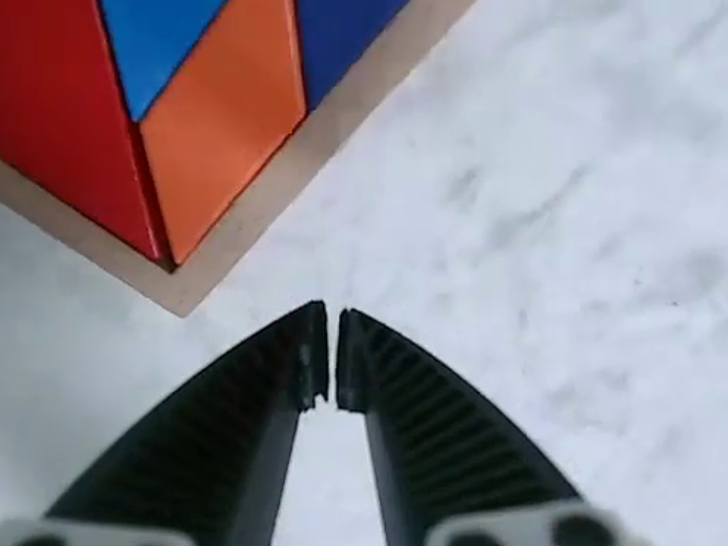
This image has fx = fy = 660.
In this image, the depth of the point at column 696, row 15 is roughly 136 mm.
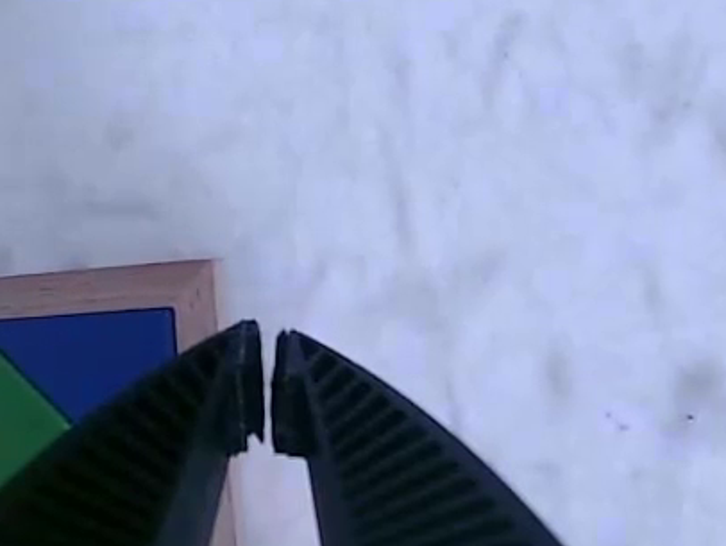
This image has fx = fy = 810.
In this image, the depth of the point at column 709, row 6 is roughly 169 mm.
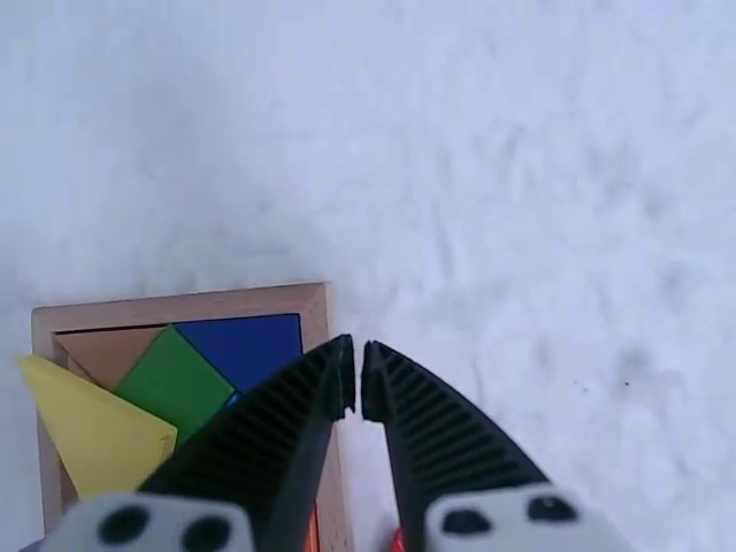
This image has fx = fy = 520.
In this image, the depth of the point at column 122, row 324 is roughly 201 mm.
